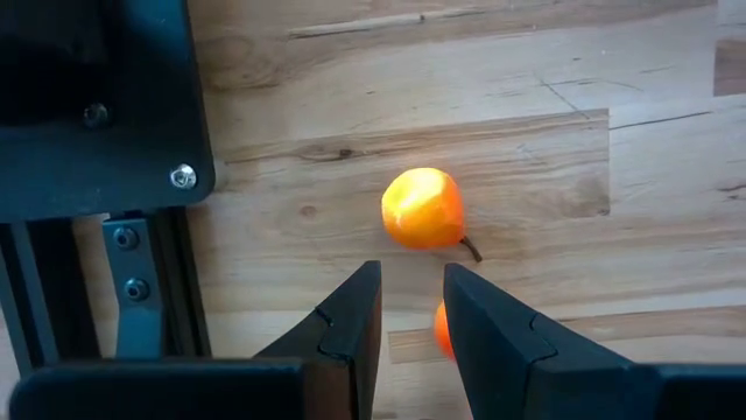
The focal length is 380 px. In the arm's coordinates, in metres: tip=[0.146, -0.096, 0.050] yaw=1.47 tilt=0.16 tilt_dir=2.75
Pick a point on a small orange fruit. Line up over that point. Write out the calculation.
Small orange fruit: at (421, 202)
Spot straight below the gripper: (399, 247)
Error right in the image ≈ 0.007 m
Error up in the image ≈ 0.017 m
Image right, in the arm's axes = (cos(yaw), sin(yaw)) = (cos(1.47), sin(1.47)) = (0.101, 0.995)
Image up, in the arm's axes = (-sin(yaw), cos(yaw)) = (-0.995, 0.101)
Move = error right · image right + error up · image up = 0.007 · (0.101, 0.995) + 0.017 · (-0.995, 0.101) = (-0.016, 0.009) m
Goal = tip + move = (0.146, -0.096) + (-0.016, 0.009) = (0.130, -0.087) m
Length of the move = √((-0.016)² + 0.009²) = 0.018 m
Already lined up (within 0.02 m)? 0.018 < 0.02, so yes
